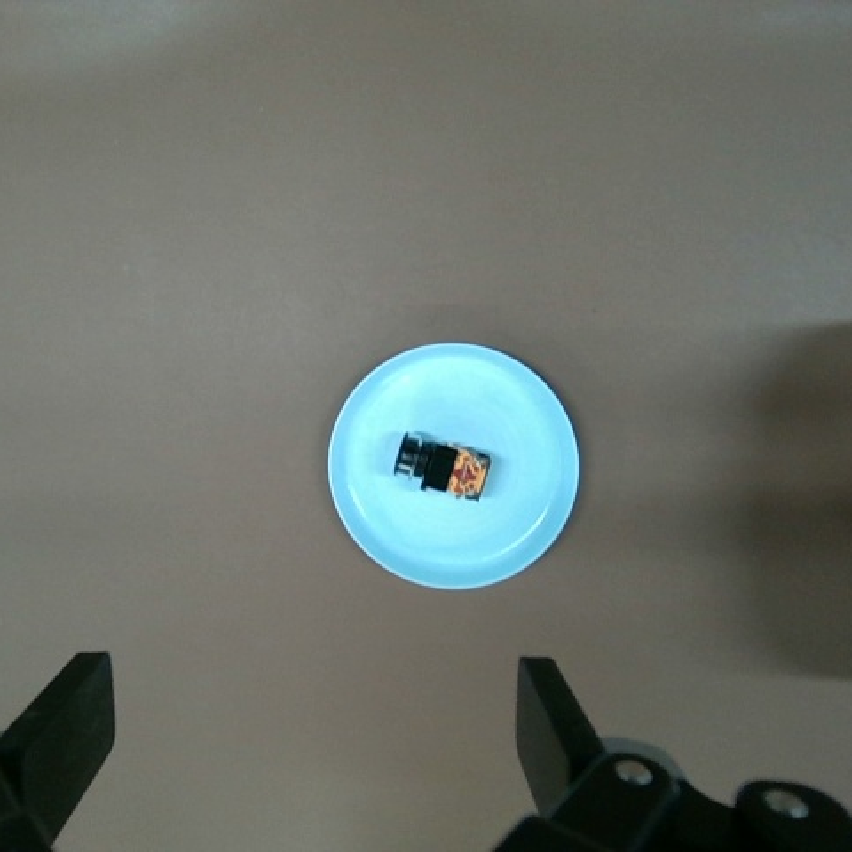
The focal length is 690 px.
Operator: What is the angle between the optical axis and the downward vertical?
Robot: 8°.
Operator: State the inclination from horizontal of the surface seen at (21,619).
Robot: 0°.
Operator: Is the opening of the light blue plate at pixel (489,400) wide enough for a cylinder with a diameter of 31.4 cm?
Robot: No.
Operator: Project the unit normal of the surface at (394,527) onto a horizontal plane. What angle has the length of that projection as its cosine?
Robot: 82°.
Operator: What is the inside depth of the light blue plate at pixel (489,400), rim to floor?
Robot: 1.2 cm.
